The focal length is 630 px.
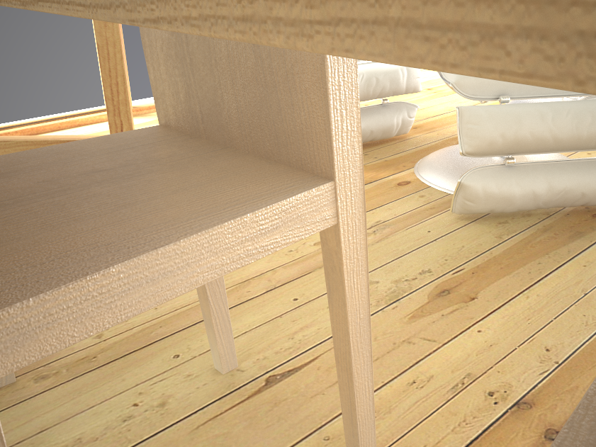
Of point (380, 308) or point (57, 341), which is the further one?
point (380, 308)

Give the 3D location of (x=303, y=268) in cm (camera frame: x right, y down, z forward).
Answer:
(1, 10, 142)

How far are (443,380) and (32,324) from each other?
750 millimetres

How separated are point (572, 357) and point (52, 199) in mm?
885

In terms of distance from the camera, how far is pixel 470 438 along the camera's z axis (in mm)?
910

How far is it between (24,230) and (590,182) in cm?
144

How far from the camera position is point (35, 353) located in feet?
1.49

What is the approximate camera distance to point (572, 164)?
161 cm

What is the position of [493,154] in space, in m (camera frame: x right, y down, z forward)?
(0.49, -0.17, 1.57)

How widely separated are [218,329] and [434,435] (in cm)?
38

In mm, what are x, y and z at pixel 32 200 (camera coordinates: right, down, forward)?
(-259, -22, 622)

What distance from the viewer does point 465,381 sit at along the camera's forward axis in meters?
1.03

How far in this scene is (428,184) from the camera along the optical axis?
190 cm

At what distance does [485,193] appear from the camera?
61.9 inches

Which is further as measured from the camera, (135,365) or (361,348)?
(135,365)

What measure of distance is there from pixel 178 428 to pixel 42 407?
0.76 ft

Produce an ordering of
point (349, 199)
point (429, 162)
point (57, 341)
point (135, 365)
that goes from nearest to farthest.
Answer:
point (57, 341) < point (349, 199) < point (135, 365) < point (429, 162)

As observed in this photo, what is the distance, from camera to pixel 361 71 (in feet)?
6.94

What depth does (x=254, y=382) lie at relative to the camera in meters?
1.05

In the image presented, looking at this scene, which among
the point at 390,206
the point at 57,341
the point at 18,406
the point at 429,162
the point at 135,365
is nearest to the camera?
the point at 57,341

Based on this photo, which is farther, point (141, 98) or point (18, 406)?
point (141, 98)

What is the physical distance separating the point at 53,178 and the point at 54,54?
5.14 feet

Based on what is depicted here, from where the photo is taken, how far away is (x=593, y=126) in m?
1.53
